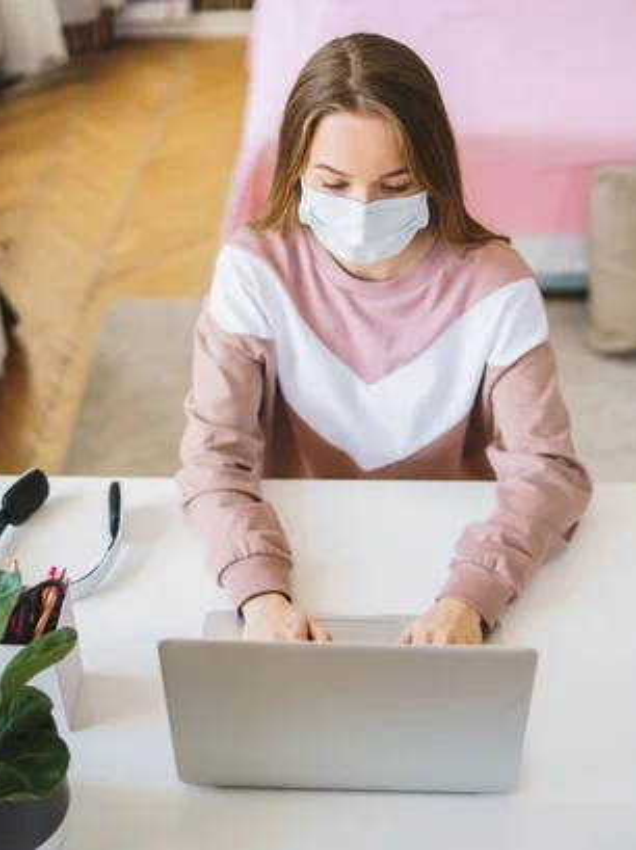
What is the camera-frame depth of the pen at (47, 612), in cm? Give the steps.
Opposite edges: (51, 587), (41, 637)
Real size parallel to the image plane: about 4.2 cm
Size in pixels = sqrt((51 - 41)^2 + (637 - 587)^2) = 51 px
Focal length: about 1240 px
Depth = focal length * real size / size in pixels = 1240 * 4.2 / 51 = 102.1 cm
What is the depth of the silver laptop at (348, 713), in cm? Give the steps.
Opposite edges: (164, 697), (530, 706)
Real size parallel to the image plane: about 28.7 cm
Size in pixels = sqrt((530 - 164)^2 + (706 - 697)^2) = 366 px
Depth = focal length * real size / size in pixels = 1240 * 28.7 / 366 = 97.2 cm
